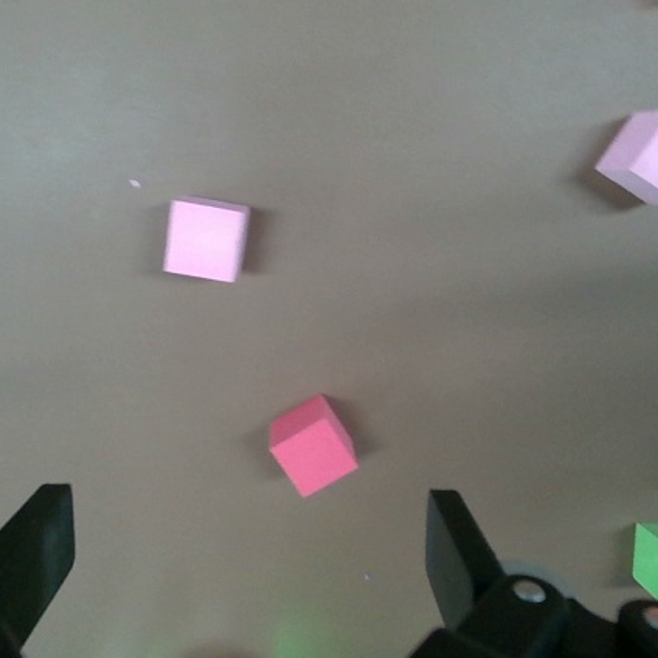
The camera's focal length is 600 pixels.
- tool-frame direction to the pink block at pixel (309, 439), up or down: Down
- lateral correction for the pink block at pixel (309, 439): Right
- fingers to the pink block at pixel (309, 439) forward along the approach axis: 15.1 in
